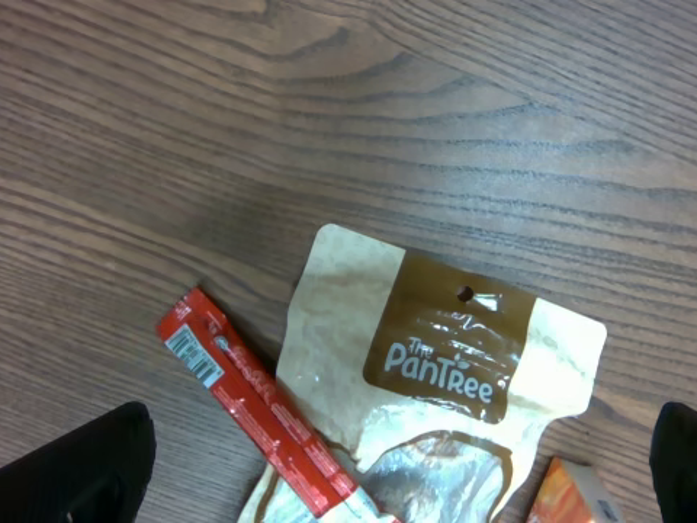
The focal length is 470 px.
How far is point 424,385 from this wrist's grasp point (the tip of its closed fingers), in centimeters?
12.7

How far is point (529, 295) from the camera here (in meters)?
0.23

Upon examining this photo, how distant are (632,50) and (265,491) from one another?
0.916 ft

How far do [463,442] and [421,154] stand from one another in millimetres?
138

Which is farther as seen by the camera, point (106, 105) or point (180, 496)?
point (180, 496)

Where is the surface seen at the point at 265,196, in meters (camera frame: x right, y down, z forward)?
(-0.040, -0.031, 0.235)

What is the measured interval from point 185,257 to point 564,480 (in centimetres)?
22.0

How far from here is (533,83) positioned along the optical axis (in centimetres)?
21.5

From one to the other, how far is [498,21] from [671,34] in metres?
0.08

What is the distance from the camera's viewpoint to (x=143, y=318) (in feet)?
0.82

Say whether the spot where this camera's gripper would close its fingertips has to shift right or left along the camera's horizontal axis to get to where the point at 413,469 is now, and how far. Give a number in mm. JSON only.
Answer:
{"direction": "right", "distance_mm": 23}

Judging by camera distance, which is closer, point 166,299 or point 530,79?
point 530,79

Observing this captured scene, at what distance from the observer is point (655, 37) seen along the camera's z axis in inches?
8.14

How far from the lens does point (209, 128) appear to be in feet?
0.76

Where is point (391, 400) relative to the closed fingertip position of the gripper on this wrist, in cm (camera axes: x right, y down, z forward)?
(1.2, 3.0, 12.3)

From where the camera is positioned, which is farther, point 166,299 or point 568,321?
point 166,299

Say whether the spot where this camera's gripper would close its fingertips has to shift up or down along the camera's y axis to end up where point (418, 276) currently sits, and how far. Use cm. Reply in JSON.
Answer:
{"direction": "up", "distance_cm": 2.7}

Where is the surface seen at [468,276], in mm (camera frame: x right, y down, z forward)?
(58, 7, 225)

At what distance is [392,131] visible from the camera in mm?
224

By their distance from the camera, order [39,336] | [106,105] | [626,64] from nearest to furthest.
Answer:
[626,64] → [106,105] → [39,336]

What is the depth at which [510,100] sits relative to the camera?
0.22m

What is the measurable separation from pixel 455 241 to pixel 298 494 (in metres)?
0.14

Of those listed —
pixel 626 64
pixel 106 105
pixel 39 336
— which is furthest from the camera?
pixel 39 336

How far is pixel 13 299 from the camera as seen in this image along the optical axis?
0.26 metres

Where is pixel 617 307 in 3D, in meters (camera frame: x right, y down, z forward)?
(0.138, 0.023, 0.229)

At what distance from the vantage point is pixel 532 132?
0.22m

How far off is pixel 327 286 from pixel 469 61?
12.6cm
